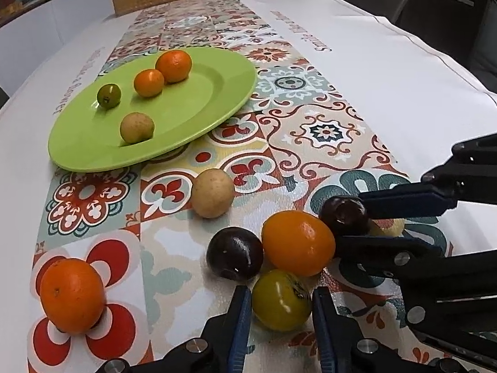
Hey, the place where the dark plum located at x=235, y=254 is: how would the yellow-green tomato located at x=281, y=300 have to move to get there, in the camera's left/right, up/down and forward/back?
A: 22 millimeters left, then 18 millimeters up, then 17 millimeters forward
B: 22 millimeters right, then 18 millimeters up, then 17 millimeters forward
A

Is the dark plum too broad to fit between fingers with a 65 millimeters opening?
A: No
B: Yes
A

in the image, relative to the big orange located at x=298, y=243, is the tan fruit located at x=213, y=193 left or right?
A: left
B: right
A

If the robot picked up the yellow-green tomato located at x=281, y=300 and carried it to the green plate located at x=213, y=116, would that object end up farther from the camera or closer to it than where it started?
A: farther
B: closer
A

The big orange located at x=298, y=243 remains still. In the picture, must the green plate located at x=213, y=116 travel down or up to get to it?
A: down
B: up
A

